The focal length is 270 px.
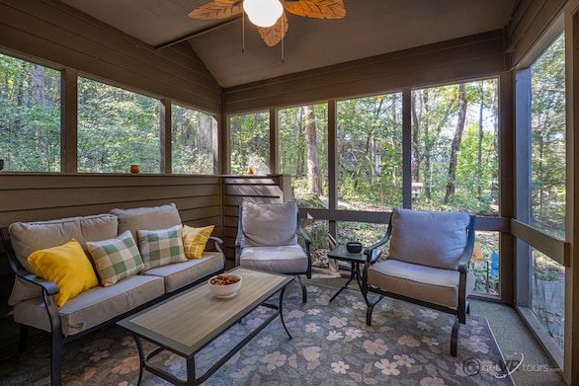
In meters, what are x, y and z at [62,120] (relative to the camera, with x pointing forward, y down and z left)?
(2.42, -0.66, 2.08)

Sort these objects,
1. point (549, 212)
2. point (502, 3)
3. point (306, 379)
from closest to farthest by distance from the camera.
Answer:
point (306, 379)
point (549, 212)
point (502, 3)

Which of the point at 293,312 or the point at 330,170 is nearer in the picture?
the point at 293,312

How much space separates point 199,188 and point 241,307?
247 cm

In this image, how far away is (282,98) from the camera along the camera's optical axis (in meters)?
3.80

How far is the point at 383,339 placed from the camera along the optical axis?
2.15 meters

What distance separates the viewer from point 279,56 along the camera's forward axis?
354 cm

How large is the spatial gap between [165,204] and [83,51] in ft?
5.78

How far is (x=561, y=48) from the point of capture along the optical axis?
186 centimetres

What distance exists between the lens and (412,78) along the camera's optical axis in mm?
3015

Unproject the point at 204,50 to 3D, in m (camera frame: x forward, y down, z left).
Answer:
(3.73, -2.02, 1.21)

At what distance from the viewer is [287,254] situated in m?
2.84

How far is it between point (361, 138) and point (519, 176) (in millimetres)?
1620

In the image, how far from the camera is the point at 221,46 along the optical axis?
11.8 ft

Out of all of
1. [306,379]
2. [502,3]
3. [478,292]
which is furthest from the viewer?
[478,292]

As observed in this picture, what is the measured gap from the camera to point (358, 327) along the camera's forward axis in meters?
2.32

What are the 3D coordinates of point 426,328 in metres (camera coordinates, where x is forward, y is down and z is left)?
(2.30, 1.16, -1.17)

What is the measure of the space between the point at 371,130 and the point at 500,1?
1625 millimetres

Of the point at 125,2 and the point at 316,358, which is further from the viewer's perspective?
the point at 125,2

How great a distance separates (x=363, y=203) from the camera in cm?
338

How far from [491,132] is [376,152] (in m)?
1.15

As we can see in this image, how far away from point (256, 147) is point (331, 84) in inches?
55.8

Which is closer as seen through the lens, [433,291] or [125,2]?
[433,291]
